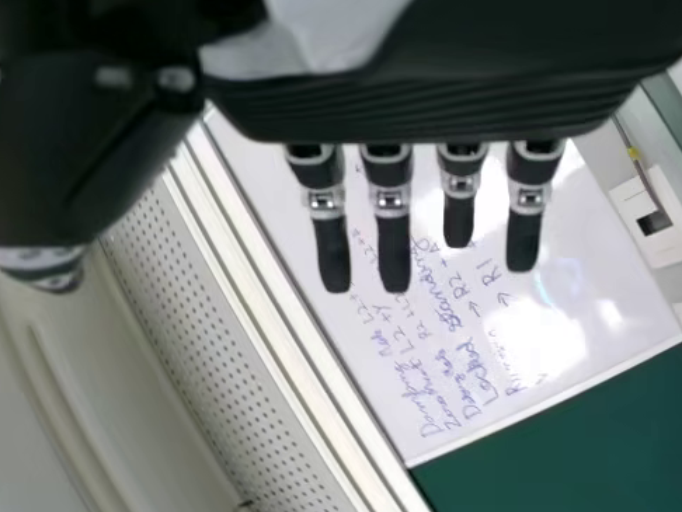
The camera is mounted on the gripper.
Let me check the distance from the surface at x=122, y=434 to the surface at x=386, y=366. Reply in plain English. ~31.7 cm
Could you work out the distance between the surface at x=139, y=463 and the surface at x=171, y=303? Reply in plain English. Straight line: 20.0 cm.
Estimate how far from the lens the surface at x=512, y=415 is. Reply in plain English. Approximately 50.8 cm.
